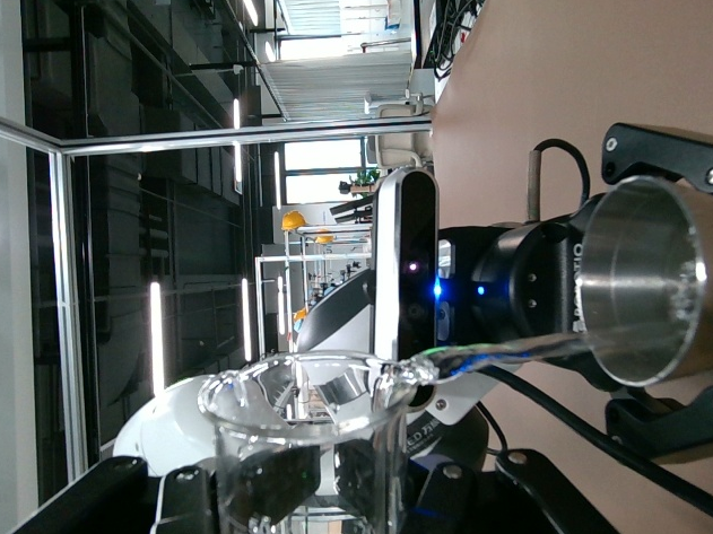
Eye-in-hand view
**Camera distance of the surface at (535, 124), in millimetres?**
Its depth is about 559 mm.

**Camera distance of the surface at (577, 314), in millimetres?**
Its depth is about 155 mm.

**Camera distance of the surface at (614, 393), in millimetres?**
Its depth is about 164 mm.

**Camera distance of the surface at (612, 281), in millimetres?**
Its depth is about 139 mm.

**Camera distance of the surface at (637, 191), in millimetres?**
Its depth is about 129 mm.

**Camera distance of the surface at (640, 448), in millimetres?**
Its depth is about 155 mm.

